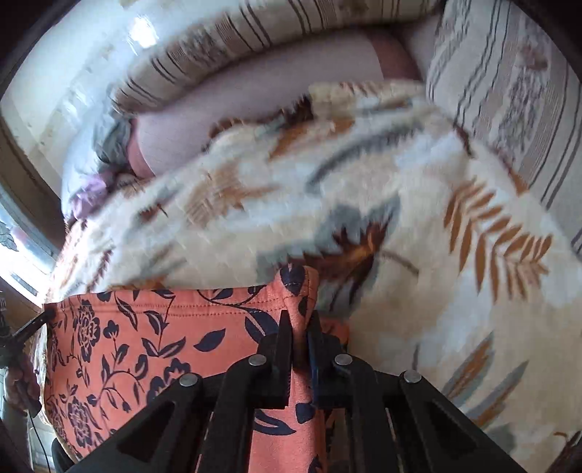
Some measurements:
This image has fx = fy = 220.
Q1. How do the point at (267, 167) and the point at (413, 163) compare, which is closer to the camera? Return JSON.
A1. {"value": "point at (413, 163)"}

Q2. What's the as-the-crow-flies distance from the point at (264, 399) to the point at (413, 163)? In centimetres, please. Return JSON.
A2. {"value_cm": 27.4}

Q3. depth from camera for the point at (310, 145)
In centimetres, please. Return JSON.
A3. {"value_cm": 32.0}

Q4. If you measured from the camera, would the point at (448, 362) or the point at (264, 399) be closer? Return JSON.
A4. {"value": "point at (264, 399)"}

Q5. distance from camera to the point at (443, 205)? In centimetres, please. Return JSON.
A5. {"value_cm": 18.3}

Q6. how far is it the point at (249, 316) to the point at (448, 362)
In centimetres, please. Return JSON.
A6. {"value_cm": 15.0}

Q7. depth of the point at (249, 316)
In centimetres, please. Return JSON.
A7. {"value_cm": 15.0}

